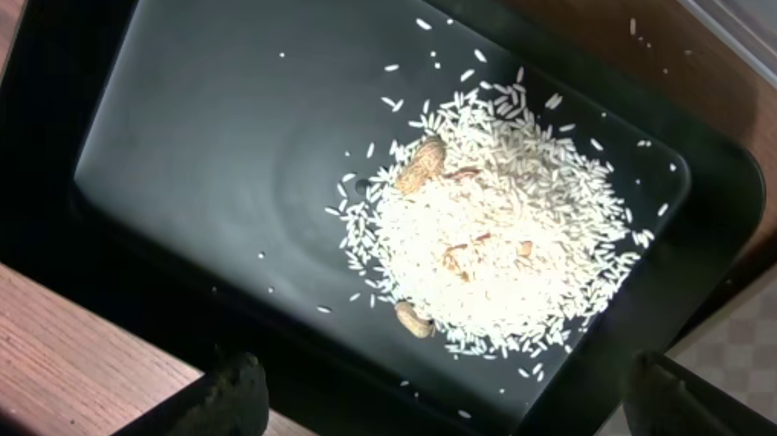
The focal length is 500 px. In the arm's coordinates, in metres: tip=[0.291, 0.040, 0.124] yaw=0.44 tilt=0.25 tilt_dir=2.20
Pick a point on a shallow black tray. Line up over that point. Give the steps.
Shallow black tray: at (37, 227)
Going straight down, the gripper lands at: (451, 222)
Offset right in the image: about -0.185 m
Offset up in the image: about -0.007 m
Image right, in the arm's axes = (cos(yaw), sin(yaw)) = (cos(0.44), sin(0.44)) = (0.905, 0.426)
Image up, in the arm's axes = (-sin(yaw), cos(yaw)) = (-0.426, 0.905)
Move = offset right * image right + offset up * image up = -0.185 * (0.905, 0.426) + (-0.007) * (-0.426, 0.905) = (-0.164, -0.085) m
Target = tip + move = (0.291, 0.040) + (-0.164, -0.085) = (0.127, -0.045) m
Length of the move = sqrt((-0.164)^2 + (-0.085)^2) = 0.185 m
Lined up already (within 0.02 m)? 0.185 >= 0.02, so no
